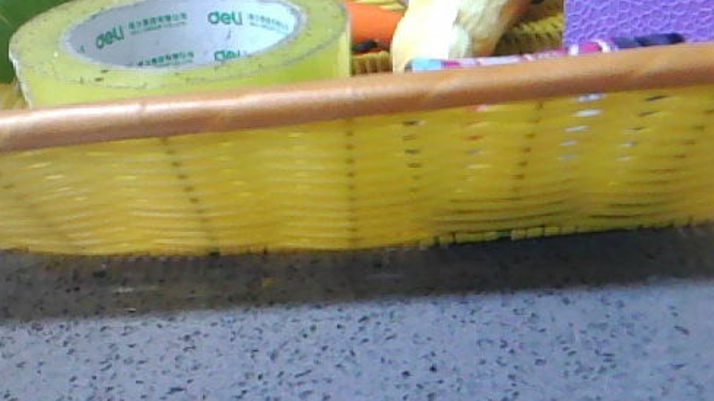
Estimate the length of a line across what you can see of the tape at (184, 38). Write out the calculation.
Actual span ≈ 10.9 cm
Edge pixels: (9, 54), (351, 20)
Span in pixels = √((351 − 9)² + (54 − 20)²) = 344 px
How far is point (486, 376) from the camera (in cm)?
18.8
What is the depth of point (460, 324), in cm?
20.5
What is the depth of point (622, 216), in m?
0.217
